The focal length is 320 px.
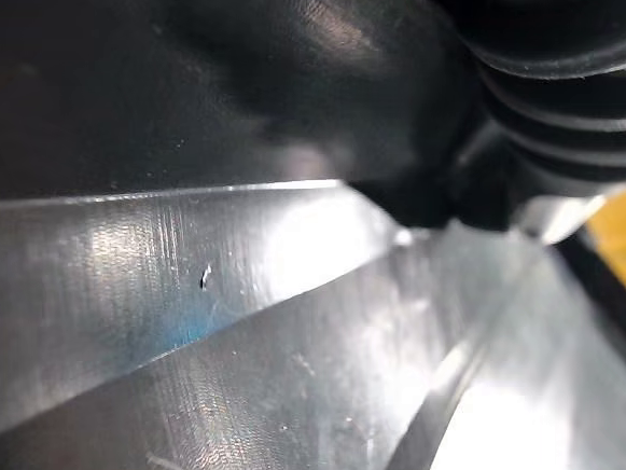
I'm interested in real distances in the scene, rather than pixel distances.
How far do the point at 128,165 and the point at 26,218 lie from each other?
2.4 cm

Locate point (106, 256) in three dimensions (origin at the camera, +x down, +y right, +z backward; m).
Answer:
(0.005, -0.051, -0.084)

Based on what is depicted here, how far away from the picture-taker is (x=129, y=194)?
0.09 meters

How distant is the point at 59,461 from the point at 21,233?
0.05 m

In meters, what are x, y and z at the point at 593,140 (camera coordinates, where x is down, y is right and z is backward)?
(-0.025, 0.073, -0.083)

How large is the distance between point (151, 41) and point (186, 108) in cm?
1.7

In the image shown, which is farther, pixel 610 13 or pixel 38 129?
pixel 38 129

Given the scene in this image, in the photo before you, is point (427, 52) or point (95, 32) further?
point (427, 52)

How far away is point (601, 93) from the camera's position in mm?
70

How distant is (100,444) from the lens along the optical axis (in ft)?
0.25

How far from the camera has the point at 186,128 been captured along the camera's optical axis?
85mm

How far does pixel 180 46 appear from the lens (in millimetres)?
70

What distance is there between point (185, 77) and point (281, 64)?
0.03 metres

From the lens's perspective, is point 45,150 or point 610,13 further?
point 45,150

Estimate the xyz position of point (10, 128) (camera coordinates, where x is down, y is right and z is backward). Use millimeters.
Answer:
(-21, -59, -67)

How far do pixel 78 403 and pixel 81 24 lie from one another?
0.08 metres

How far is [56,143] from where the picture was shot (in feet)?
0.24

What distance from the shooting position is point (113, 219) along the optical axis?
0.282 ft

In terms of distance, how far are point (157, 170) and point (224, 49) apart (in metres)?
0.04

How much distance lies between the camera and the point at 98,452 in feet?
0.25

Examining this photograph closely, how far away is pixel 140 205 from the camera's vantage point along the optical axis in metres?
0.09
